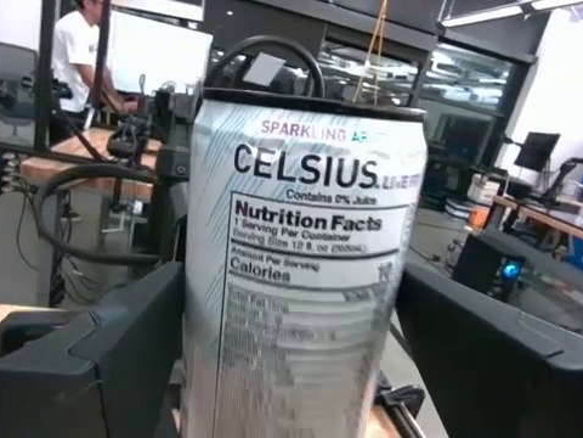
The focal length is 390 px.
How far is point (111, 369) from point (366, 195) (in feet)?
0.173

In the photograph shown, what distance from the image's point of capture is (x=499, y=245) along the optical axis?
3.332m

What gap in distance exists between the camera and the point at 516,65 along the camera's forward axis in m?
4.904

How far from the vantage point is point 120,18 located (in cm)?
335.5

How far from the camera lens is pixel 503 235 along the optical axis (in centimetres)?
352.0

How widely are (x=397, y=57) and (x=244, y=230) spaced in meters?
5.172

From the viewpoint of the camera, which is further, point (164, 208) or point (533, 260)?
point (533, 260)

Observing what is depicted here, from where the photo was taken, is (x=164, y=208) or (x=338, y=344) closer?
(x=338, y=344)

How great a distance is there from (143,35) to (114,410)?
3963mm

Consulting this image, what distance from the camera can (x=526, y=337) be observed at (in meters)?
0.068

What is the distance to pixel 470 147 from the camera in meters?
5.164

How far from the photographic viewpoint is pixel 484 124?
5078 mm

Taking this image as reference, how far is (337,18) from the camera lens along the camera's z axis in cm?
443.8

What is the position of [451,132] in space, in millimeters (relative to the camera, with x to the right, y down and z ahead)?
(2008, -1100, 5118)

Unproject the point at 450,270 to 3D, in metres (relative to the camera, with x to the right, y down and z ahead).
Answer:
(1.492, 0.487, 3.849)

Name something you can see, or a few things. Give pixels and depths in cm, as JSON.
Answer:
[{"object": "white can", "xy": [294, 260], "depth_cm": 7.4}]

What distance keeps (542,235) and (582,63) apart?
218.2 cm

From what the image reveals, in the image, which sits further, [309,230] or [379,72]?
[379,72]
